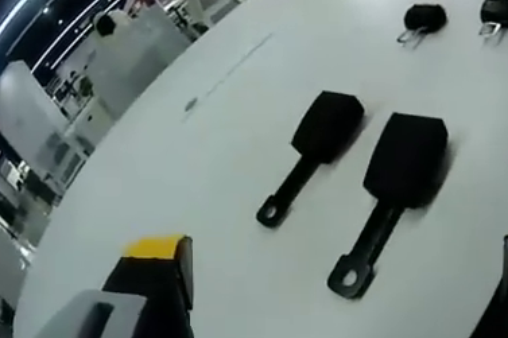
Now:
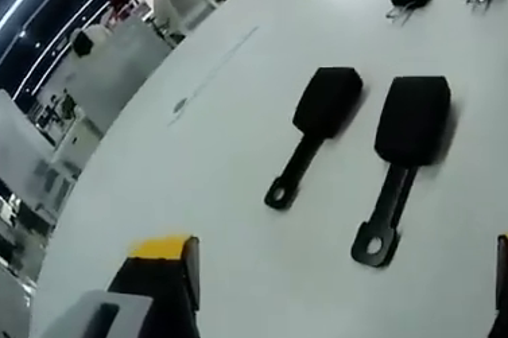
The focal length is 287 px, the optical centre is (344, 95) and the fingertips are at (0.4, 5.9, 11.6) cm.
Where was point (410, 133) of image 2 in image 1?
[400, 172]
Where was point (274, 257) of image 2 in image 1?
[259, 272]
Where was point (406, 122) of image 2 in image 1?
[397, 162]
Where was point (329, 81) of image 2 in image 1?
[330, 108]
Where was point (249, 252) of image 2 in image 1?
[238, 263]
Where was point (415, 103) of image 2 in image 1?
[408, 145]
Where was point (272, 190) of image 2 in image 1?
[265, 207]
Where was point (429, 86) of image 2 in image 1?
[425, 128]
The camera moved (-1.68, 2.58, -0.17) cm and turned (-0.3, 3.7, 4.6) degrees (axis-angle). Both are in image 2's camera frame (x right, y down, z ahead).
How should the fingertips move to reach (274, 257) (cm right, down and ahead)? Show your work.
Same point in image 1: (259, 272)
Lens distortion: too large to triangulate
Estimated depth: about 21.6 cm
Right of the camera: about -6.1 cm
Down from the camera: about 14.1 cm
From the fingertips = (right, down, depth) - fingertips = (-6.1, 14.1, 21.6) - (0.4, 5.9, 11.6) = (-6.5, 8.2, 10.0) cm
Between the fingers? no
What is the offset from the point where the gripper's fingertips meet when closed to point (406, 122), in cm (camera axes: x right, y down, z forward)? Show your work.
Same point in image 1: (397, 162)
Lens distortion: small
With the camera's turn undone = (397, 162) rotated by (0.3, -3.7, -4.6) degrees = (383, 156)
Disparity in y = 156 - 122 = 34 px
Pixels from centre = 156 - 95 = 61 px
Depth = (focal length * move down - pixels from centre * move ahead) / disparity = (287 * 2.58 - 61 * (-0.17)) / 34 = (740.46 - (-10.37)) / 34 = 750.83 / 34 = 22.1 cm
Right of the camera = (x - centre x) * depth / focal length = (406 - 344) * 22.1 / 287 = 4.8 cm
Down from the camera = (y - centre y) * depth / focal length = (122 - 95) * 22.1 / 287 = 2.1 cm
From the fingertips = (right, down, depth) - fingertips = (4.8, 2.1, 22.1) - (0.4, 5.9, 11.6) = (4.4, -3.8, 10.5) cm
Between the fingers? no
